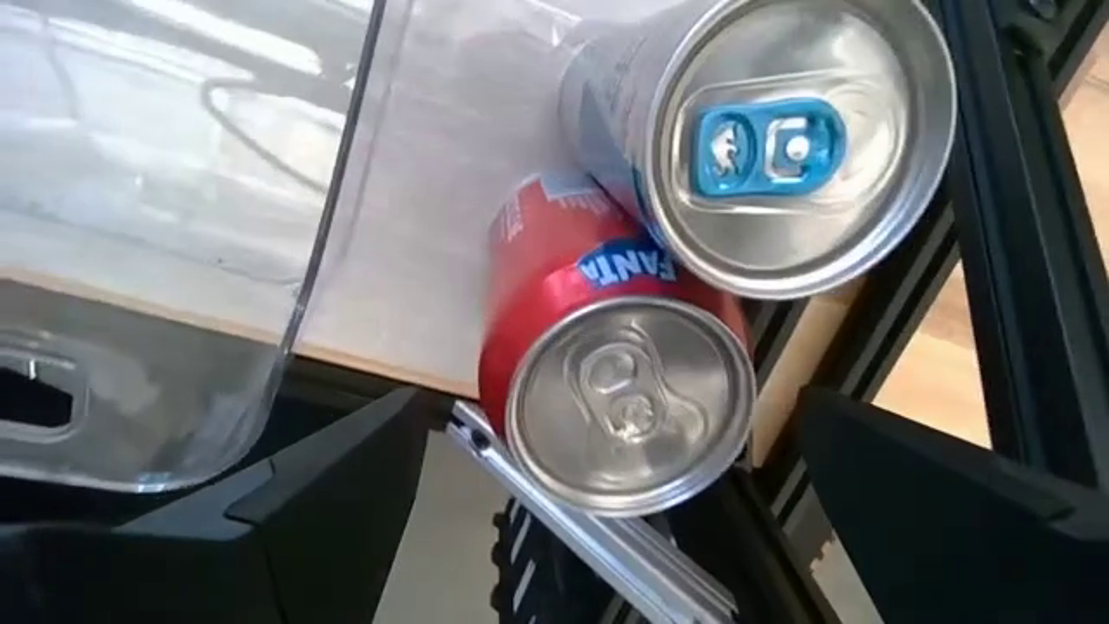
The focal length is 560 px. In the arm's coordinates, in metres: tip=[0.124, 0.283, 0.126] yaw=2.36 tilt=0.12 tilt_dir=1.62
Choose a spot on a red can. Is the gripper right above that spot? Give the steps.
Red can: pixel (616, 408)
Where the gripper would land: (610, 375)
Gap right in the picture ~ 0.001 m
Gap up in the picture ~ -0.008 m
Picture right, in the arm's axes = (cos(yaw), sin(yaw)) = (cos(2.36), sin(2.36)) = (-0.710, 0.704)
Picture up, in the arm's axes = (-sin(yaw), cos(yaw)) = (-0.704, -0.710)
Move = gap right * picture right + gap up * picture up = 0.001 * (-0.710, 0.704) + (-0.008) * (-0.704, -0.710) = (0.005, 0.006) m
New position = tip + move = (0.124, 0.283) + (0.005, 0.006) = (0.129, 0.289) m
Length of the move = sqrt(0.005**2 + 0.006**2) = 0.008 m
Lined up (within 0.02 m)? 0.008 < 0.02, so yes
